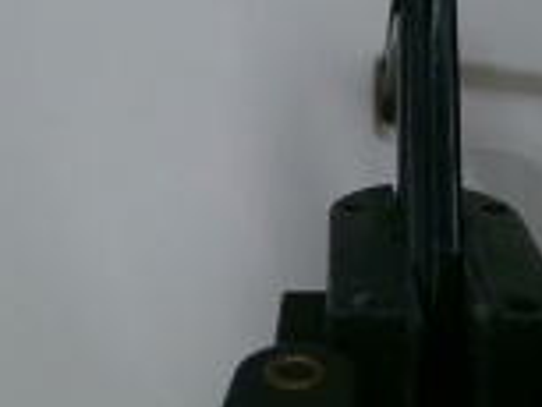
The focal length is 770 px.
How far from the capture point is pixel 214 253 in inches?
4.49

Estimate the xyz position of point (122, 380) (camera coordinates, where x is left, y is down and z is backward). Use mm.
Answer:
(19, 23, -103)

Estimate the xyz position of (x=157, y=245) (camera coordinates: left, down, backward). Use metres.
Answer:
(0.016, 0.006, -0.113)

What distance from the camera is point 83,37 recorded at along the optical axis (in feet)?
0.414

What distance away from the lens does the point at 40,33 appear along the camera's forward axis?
0.409 ft

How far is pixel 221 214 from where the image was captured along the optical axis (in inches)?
4.62

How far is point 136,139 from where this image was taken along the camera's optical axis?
12.0 cm

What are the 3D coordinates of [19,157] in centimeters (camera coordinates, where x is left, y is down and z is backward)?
(3.6, -0.7, -11.5)

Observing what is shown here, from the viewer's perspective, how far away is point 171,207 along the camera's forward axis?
0.117 m

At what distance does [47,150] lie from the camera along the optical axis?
4.59 inches

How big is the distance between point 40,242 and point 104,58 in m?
0.033

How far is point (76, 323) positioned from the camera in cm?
10.5

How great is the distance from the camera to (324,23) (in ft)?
0.442
